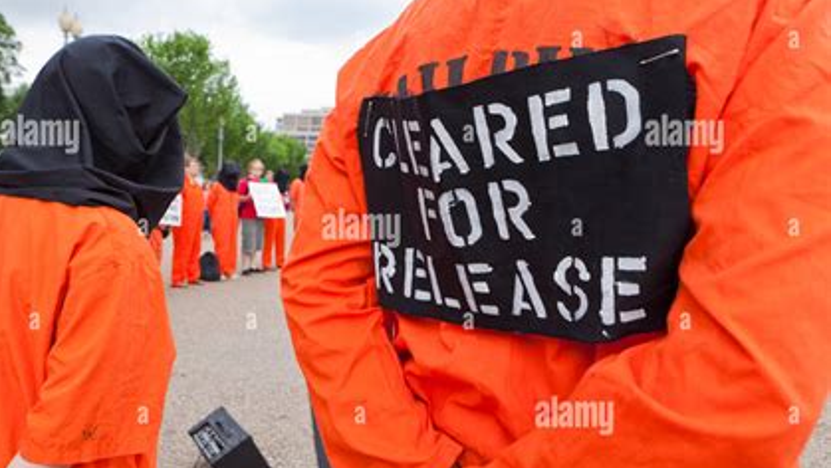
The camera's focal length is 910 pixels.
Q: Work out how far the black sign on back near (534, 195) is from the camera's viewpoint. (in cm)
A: 107.4 cm
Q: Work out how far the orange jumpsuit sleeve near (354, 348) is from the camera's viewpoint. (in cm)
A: 120.0 cm
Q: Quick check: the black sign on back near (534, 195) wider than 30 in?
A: no
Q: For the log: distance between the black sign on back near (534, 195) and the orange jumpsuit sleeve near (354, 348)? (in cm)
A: 31.3 cm
